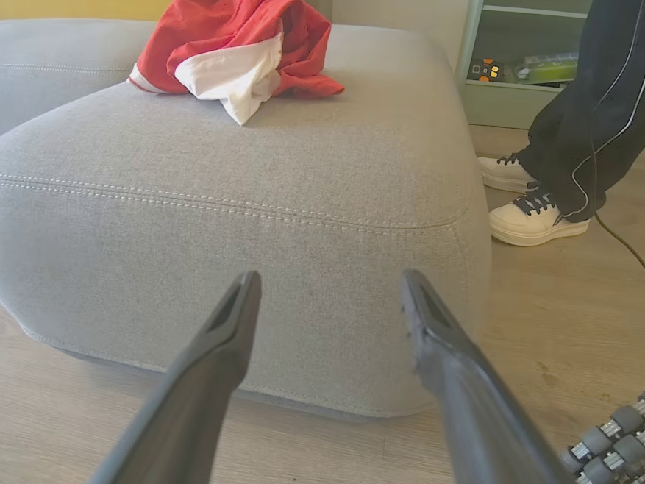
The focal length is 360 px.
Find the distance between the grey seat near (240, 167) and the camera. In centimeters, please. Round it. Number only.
32

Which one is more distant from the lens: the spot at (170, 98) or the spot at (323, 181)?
spot at (170, 98)

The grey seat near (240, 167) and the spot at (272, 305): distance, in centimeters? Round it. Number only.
12

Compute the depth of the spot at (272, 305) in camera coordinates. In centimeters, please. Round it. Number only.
32

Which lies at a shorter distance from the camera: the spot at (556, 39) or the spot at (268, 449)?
spot at (268, 449)

